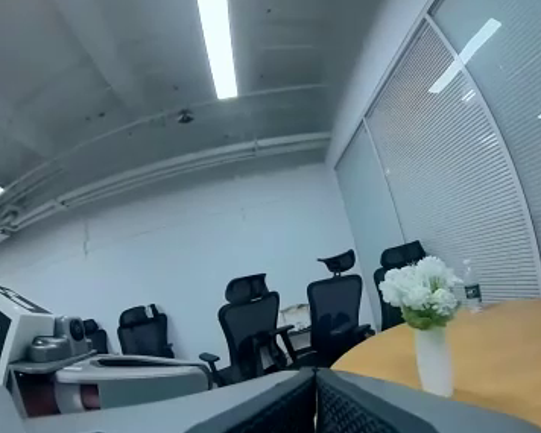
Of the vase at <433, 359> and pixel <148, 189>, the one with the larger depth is pixel <148, 189>.
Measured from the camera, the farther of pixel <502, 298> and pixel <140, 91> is pixel <140, 91>.
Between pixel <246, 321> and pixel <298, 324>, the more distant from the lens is pixel <298, 324>.
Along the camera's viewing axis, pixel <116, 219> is 3.29 metres out.
